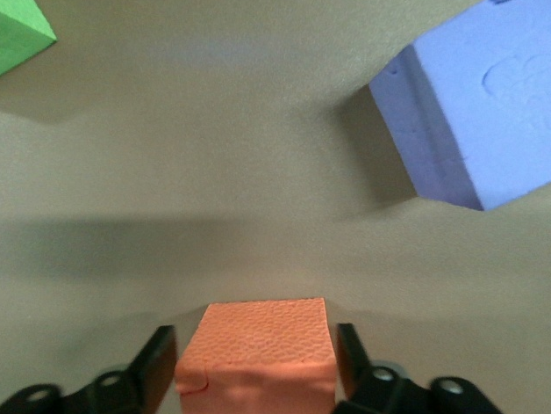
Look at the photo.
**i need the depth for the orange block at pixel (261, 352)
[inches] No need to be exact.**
around 5 in

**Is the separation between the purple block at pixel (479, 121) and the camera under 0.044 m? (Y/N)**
N

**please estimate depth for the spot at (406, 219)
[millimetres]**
around 165 mm

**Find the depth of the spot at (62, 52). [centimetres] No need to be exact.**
around 16 cm

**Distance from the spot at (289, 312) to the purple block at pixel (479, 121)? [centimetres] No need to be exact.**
around 11 cm

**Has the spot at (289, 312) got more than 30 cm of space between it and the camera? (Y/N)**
N

